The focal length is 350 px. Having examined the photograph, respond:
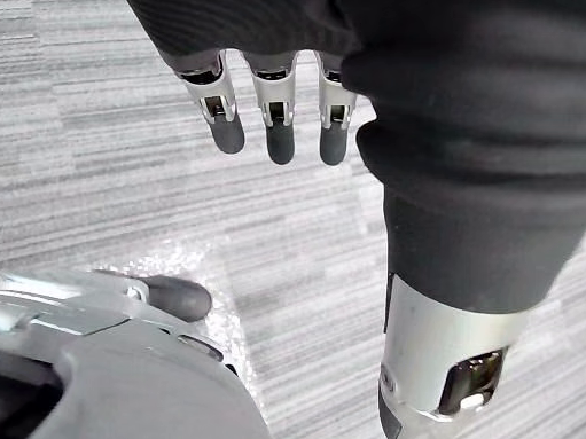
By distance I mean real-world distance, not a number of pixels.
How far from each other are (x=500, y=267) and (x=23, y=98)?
626 mm

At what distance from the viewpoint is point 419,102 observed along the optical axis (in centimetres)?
5.6

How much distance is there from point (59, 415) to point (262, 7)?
0.371ft

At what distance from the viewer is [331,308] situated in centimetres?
59.5

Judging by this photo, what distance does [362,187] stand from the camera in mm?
631

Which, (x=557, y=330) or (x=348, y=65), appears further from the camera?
(x=557, y=330)

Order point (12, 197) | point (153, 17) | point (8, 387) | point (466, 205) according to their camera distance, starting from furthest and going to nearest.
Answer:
1. point (12, 197)
2. point (8, 387)
3. point (153, 17)
4. point (466, 205)

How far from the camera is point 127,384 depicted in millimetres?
113

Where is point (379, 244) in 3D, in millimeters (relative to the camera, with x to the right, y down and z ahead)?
(160, 47, 631)

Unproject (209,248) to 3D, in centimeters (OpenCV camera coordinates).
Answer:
(-13.0, 4.6, 54.9)

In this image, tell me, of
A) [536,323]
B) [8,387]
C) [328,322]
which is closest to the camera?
[8,387]

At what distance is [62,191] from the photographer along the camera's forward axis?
0.508 m

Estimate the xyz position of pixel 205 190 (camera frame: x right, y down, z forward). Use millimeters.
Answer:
(-135, -44, 556)

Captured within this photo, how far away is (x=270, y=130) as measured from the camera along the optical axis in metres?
0.184

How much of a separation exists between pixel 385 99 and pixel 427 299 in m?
0.045

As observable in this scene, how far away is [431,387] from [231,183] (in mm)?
510

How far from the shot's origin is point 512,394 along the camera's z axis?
68.7cm

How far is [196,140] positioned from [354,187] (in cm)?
27.6

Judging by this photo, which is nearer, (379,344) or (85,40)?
(85,40)

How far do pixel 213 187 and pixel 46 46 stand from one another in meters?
0.291

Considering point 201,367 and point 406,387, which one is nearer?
point 406,387

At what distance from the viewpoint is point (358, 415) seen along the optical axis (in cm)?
59.3

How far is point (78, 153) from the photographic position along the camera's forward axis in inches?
20.41
